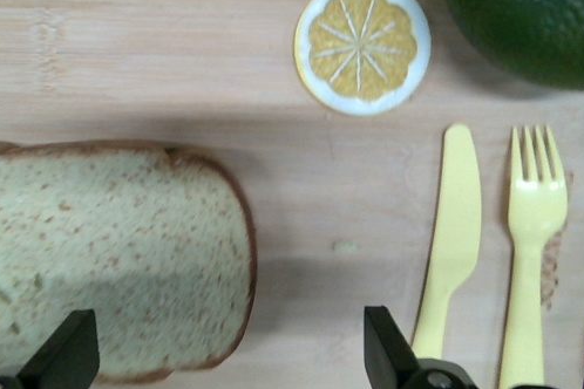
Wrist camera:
Operator: Does the slice @ 82,258 fall outside a 100 millimeters radius around the gripper's fingertips?
(A) Yes (B) No
Robot: (B)
Operator: are your jaws right of the fork @ 532,241?
(A) Yes (B) No
Robot: (B)
Operator: Looking at this image, if the gripper moves 28 millimeters forward, will the fingertips stop short of the fork @ 532,241?
(A) Yes (B) No
Robot: (A)
